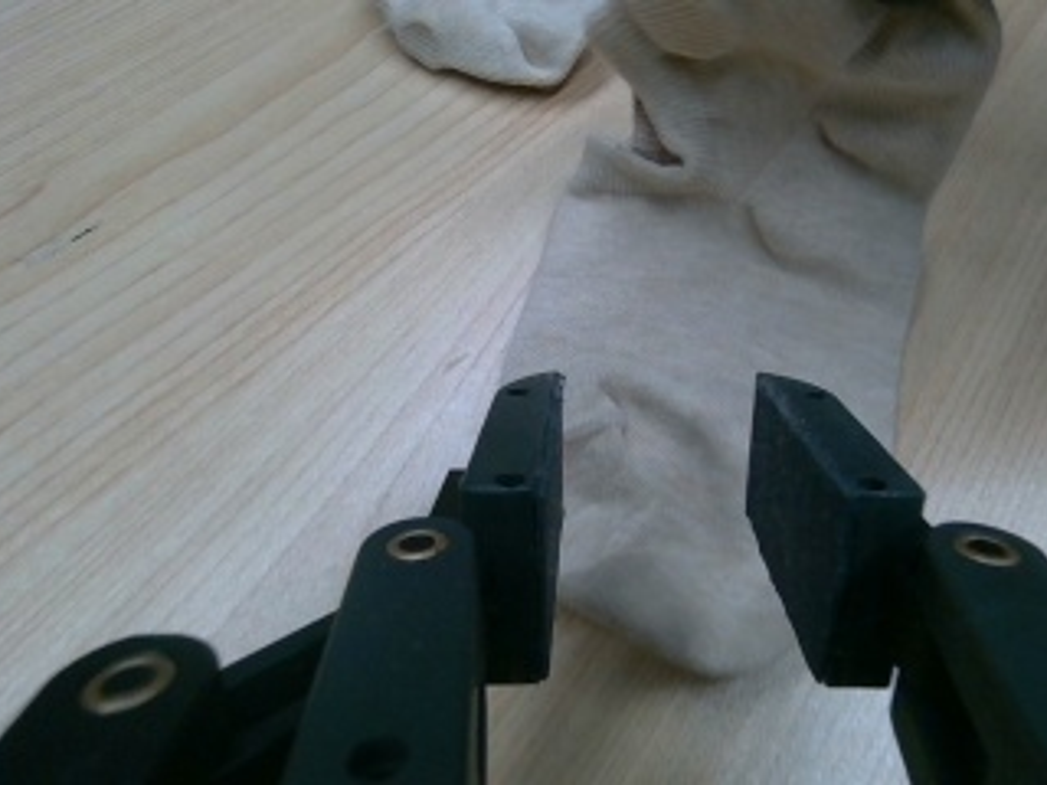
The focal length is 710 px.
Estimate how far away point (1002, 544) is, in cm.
6.7
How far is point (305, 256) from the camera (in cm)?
16.6
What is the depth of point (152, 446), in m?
0.140
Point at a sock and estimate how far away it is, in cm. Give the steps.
Location: (731, 269)
Opposite edges: (545, 255), (898, 352)
Apparent size = sqrt((898 - 545)^2 + (352 - 255)^2) = 366 px
Real size ≈ 8.3 cm
Depth = focal length * real size / apparent size = 710 * 8.3 / 366 = 16.1 cm
